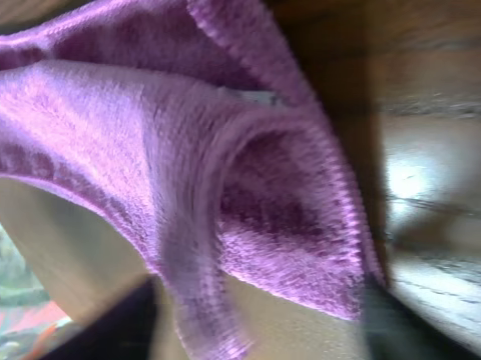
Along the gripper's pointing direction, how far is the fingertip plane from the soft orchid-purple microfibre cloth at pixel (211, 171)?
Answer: Still 0.3 in.
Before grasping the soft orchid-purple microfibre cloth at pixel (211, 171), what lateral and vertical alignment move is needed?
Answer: I'd say 0.4 in left and 1.5 in up.
